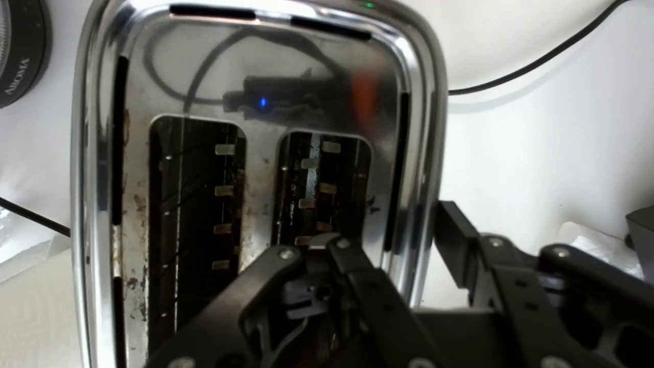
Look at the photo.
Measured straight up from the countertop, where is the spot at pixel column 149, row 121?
19.0 centimeters.
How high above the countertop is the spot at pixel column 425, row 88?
18.0 centimeters.
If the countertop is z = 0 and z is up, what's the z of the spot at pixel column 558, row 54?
0.0 centimeters.
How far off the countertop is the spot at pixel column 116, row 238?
19.5 centimeters.
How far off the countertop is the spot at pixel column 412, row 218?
18.1 centimeters.
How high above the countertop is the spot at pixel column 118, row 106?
19.4 centimeters.
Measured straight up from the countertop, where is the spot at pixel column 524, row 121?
0.0 centimeters.
